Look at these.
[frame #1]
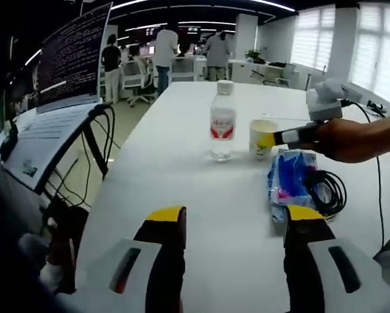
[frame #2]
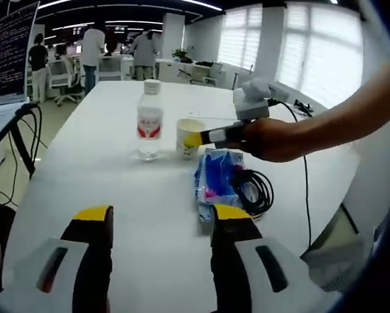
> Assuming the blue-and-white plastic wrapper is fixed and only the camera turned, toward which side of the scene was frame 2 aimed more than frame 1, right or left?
Right
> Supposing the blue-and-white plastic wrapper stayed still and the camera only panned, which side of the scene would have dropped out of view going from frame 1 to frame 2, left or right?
Left
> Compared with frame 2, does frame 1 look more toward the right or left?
Left
